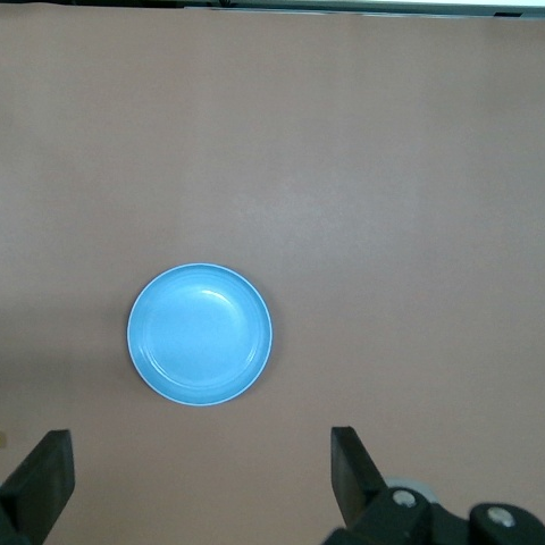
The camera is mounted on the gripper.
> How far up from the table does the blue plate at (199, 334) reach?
18 millimeters
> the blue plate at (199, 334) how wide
198 millimeters
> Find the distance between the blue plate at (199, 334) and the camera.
620 millimeters
